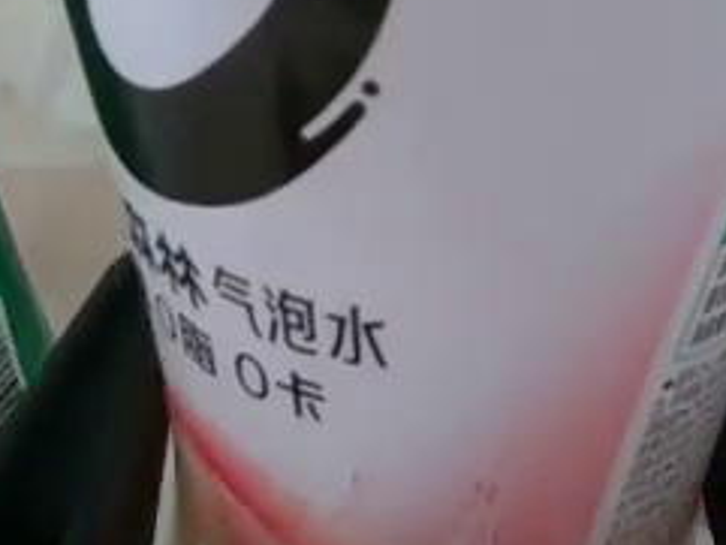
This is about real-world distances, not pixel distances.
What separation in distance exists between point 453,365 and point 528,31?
2.5 cm

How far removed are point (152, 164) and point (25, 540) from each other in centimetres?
3.7

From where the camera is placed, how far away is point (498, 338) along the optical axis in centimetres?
7.0

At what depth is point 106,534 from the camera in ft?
0.28

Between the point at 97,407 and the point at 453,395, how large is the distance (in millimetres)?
41

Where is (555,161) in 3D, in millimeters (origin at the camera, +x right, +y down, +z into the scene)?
(12, -7, 63)

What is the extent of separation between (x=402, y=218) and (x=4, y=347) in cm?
10.2

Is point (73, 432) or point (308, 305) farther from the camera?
point (73, 432)

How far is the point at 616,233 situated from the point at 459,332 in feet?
0.04

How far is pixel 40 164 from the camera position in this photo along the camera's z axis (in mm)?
229

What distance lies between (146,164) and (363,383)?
2.3cm

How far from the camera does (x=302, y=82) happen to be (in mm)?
62

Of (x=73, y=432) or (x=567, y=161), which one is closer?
(x=567, y=161)

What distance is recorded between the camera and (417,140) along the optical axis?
62mm

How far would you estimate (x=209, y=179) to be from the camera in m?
0.07

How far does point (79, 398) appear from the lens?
0.10m

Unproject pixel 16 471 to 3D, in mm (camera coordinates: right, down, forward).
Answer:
(-32, 18, 90)

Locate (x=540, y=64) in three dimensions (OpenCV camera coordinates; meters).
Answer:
(0.011, -0.012, 0.059)

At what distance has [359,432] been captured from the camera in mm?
77

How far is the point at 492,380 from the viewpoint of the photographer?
72 mm
